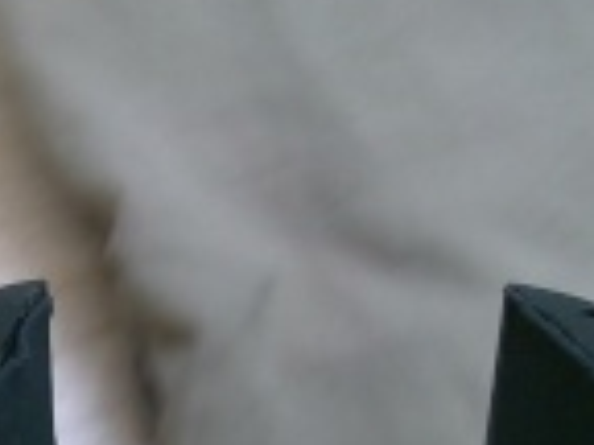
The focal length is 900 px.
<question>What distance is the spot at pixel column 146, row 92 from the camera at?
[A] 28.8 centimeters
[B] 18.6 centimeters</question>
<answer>[B]</answer>
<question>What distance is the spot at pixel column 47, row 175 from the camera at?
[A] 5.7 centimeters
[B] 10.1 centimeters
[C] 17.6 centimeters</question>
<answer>[C]</answer>
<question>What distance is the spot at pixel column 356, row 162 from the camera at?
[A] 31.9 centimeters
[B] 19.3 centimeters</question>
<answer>[B]</answer>
